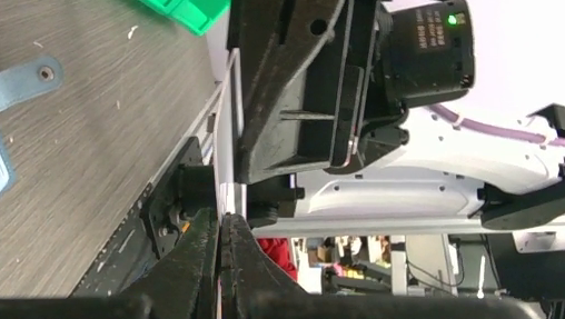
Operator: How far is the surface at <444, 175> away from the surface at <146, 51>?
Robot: Around 34 cm
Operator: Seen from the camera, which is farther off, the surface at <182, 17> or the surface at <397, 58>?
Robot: The surface at <182, 17>
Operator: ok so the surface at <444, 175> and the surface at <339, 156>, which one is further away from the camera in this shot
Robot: The surface at <444, 175>
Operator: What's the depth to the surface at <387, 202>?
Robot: Around 52 cm
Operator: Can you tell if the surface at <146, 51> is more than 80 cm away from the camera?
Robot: No
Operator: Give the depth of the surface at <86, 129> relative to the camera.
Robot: Around 38 cm
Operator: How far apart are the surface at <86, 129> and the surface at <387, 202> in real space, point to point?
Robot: Around 31 cm
